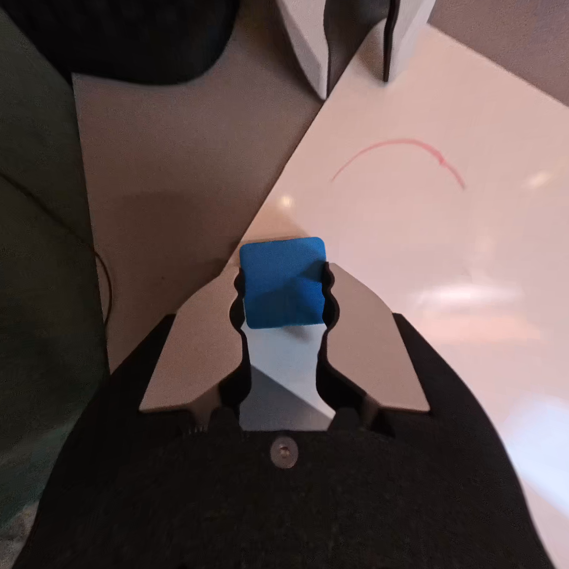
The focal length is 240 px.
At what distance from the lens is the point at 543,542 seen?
0.155 metres

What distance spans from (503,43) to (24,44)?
282 mm

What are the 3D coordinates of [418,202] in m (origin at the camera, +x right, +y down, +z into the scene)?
(0.082, -0.050, 0.146)

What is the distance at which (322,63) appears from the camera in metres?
0.127

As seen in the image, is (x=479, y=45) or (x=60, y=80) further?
(x=60, y=80)

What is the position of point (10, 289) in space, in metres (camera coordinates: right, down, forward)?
(-0.152, 0.003, 0.132)

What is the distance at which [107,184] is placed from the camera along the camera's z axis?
0.169 m

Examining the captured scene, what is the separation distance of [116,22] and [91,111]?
0.055 metres

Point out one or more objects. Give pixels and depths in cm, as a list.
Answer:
- blue eraser (283, 290): 13.7 cm

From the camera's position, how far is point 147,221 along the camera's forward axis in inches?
6.62

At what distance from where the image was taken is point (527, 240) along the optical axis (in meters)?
0.141

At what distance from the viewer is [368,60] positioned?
143 mm

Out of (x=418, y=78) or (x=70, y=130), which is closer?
(x=418, y=78)

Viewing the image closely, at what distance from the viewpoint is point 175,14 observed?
13.8 cm

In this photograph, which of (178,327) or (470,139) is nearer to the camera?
(178,327)

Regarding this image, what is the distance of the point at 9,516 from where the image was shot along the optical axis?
5.90 inches

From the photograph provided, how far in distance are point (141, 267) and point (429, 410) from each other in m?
0.184

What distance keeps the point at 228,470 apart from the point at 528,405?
19.6cm
